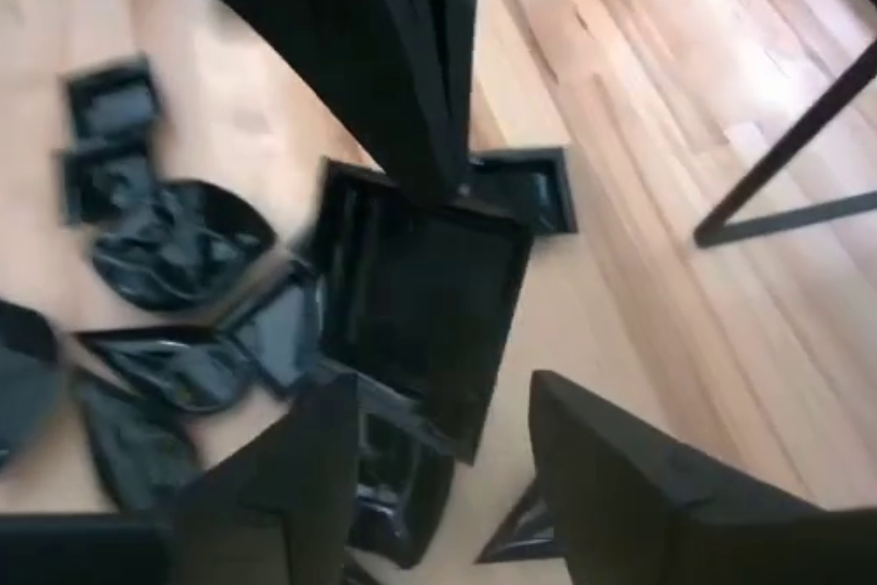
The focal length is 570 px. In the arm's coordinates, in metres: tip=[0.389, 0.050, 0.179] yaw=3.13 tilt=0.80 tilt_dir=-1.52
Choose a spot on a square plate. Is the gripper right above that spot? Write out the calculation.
Square plate: at (427, 313)
Where the gripper would land: (448, 430)
Error right in the picture ≈ -0.004 m
Error up in the picture ≈ 0.026 m
Picture right, in the arm's axes = (cos(yaw), sin(yaw)) = (cos(3.13), sin(3.13)) = (-1.000, 0.012)
Picture up, in the arm's axes = (-sin(yaw), cos(yaw)) = (-0.012, -1.000)
Move = error right * picture right + error up * picture up = -0.004 * (-1.000, 0.012) + 0.026 * (-0.012, -1.000) = (0.004, -0.026) m
New position = tip + move = (0.389, 0.050) + (0.004, -0.026) = (0.393, 0.024) m
Length of the move = sqrt(0.004^2 + (-0.026)^2) = 0.026 m
Lined up (within 0.02 m)? 0.026 >= 0.02, so no
